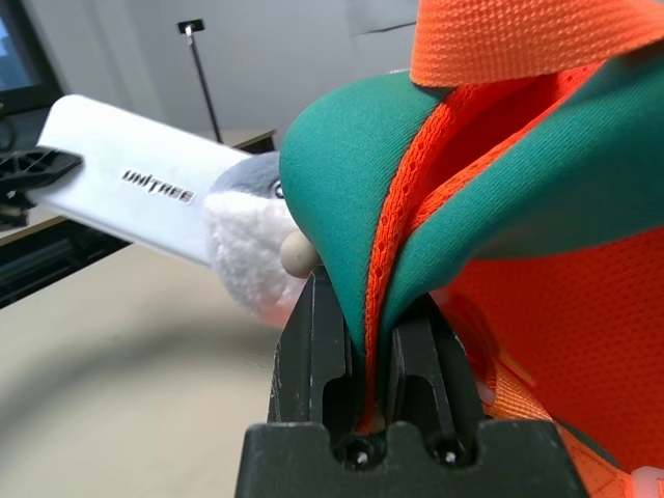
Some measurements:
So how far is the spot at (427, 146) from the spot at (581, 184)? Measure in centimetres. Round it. 3 centimetres
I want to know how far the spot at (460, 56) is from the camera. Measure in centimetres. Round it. 8 centimetres
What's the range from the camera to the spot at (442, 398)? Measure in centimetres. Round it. 7 centimetres
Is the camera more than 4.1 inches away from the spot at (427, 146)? no
